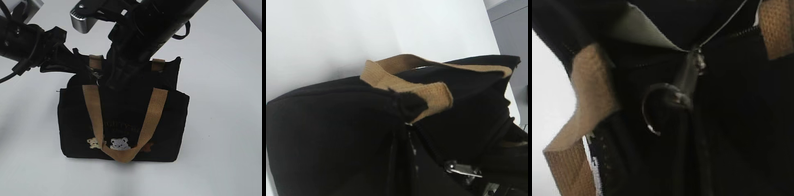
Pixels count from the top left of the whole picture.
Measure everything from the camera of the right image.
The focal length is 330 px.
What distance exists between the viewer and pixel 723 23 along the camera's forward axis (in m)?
0.13

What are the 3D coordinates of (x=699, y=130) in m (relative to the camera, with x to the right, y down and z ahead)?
(0.011, 0.010, 0.101)

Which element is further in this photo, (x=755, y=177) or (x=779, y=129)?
(x=779, y=129)

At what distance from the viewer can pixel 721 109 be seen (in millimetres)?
129

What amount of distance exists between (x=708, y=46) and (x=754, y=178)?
66mm

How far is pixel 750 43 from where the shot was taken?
0.13 meters

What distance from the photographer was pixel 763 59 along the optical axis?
12.6 centimetres

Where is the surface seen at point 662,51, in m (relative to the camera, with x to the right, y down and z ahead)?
(0.000, -0.019, 0.135)

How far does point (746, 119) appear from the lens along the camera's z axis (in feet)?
0.42

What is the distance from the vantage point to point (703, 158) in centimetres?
8.7

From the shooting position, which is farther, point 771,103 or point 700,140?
point 771,103

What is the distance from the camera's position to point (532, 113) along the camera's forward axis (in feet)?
1.04

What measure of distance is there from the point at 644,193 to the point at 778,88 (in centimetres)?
7.3

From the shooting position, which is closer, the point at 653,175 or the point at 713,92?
the point at 653,175

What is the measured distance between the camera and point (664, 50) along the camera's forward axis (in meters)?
0.14

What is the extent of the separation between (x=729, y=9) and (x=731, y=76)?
26 millimetres
